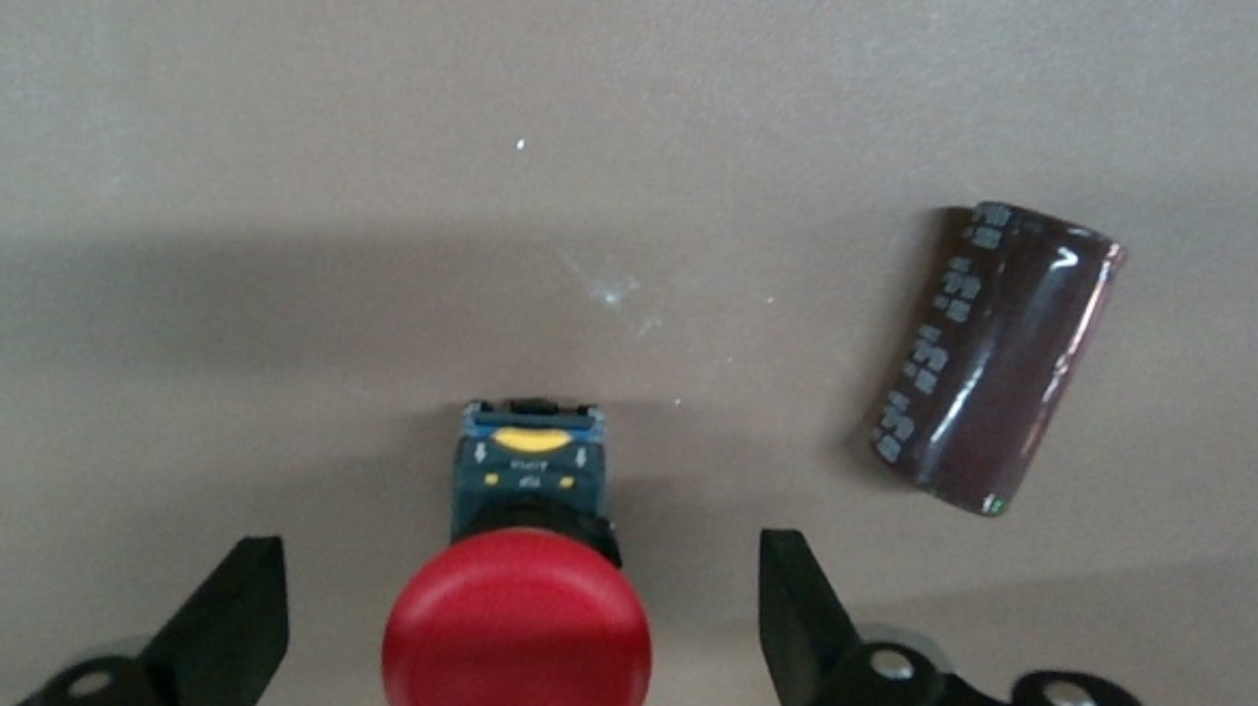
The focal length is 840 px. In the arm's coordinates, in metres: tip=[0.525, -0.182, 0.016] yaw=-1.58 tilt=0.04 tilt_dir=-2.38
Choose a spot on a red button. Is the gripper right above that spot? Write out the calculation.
Red button: at (518, 657)
Where the gripper would land: (525, 555)
Error right in the image ≈ 0.001 m
Error up in the image ≈ 0.010 m (measured parallel to the ground, though from here the point appears below the landing spot)
Image right, in the arm's axes = (cos(yaw), sin(yaw)) = (cos(-1.58), sin(-1.58)) = (-0.009, -1.000)
Image up, in the arm's axes = (-sin(yaw), cos(yaw)) = (1.000, -0.009)
Move = error right × image right + error up × image up = 0.001 × (-0.009, -1.000) + 0.010 × (1.000, -0.009) = (0.010, -0.001) m
Target = tip + move = (0.525, -0.182) + (0.010, -0.001) = (0.535, -0.183) m
Length of the move = √(0.010² + (-0.001)²) = 0.010 m
Lined up (within 0.02 m)? 0.010 < 0.02, so yes
